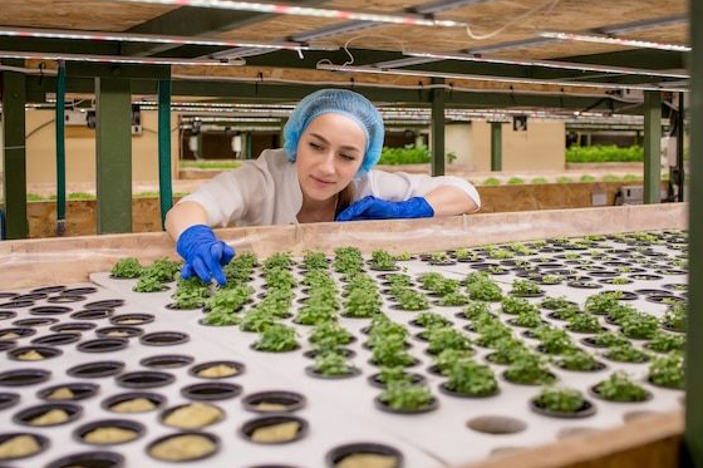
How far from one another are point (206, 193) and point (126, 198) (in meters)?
1.08

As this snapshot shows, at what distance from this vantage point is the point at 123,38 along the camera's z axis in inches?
127

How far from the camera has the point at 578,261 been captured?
3721 millimetres

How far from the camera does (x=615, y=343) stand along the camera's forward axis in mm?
2065

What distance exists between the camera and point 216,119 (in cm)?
1253

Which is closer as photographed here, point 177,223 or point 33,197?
point 177,223

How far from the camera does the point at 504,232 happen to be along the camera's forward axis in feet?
14.6

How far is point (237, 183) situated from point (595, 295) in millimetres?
2126

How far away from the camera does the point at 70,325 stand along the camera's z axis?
236cm

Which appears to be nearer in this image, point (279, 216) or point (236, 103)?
point (279, 216)

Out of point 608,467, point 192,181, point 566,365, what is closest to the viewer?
point 608,467

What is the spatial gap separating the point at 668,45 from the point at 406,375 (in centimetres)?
266

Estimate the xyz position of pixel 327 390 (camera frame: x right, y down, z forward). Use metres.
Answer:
(-0.06, 0.36, 1.73)

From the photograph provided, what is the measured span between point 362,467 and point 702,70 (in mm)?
865

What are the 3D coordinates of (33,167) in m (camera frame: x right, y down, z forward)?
(-4.86, -1.02, 11.56)

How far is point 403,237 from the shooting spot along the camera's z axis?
4077 millimetres

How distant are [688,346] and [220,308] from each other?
1548mm

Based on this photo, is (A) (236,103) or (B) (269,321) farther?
(A) (236,103)

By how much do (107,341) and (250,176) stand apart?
2.17 metres

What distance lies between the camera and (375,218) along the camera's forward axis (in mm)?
4406

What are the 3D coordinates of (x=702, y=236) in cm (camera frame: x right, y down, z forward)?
(57, 0, 122)

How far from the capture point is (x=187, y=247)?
3090 mm

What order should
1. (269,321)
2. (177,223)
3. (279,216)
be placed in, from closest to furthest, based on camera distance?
(269,321) → (177,223) → (279,216)
